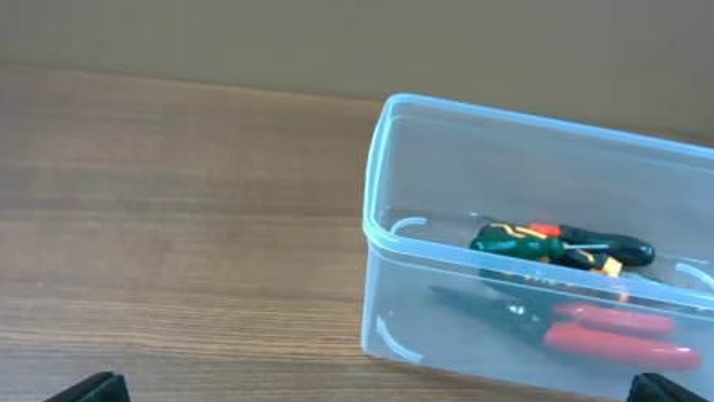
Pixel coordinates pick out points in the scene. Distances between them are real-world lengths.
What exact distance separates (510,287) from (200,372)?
170 millimetres

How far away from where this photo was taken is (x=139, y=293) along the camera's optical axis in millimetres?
325

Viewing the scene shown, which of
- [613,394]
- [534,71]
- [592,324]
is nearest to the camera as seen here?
[592,324]

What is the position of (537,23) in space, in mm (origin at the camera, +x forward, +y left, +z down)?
(580, -204, -200)

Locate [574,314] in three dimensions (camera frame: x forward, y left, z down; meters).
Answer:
(0.257, -0.110, 0.057)

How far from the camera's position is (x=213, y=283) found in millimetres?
339

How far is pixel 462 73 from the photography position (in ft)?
2.01

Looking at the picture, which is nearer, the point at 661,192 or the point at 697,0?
the point at 661,192

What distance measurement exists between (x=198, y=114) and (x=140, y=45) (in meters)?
0.12

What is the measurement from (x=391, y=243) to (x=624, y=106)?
1.749ft

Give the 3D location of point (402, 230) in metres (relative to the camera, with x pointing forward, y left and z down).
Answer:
(0.408, -0.036, 0.024)

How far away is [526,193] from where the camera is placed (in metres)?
0.41

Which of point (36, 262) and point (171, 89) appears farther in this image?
point (171, 89)

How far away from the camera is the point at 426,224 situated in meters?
0.42

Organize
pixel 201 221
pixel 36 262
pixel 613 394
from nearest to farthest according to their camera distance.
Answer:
1. pixel 613 394
2. pixel 36 262
3. pixel 201 221

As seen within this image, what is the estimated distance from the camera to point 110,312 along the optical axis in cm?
31.0

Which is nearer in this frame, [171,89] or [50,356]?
[50,356]

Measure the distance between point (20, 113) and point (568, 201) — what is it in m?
0.49

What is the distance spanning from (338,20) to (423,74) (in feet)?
0.38

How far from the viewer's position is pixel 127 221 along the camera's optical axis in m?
0.38

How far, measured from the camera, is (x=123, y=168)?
0.44 metres

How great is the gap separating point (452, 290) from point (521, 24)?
0.43 metres

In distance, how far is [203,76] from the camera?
603 mm
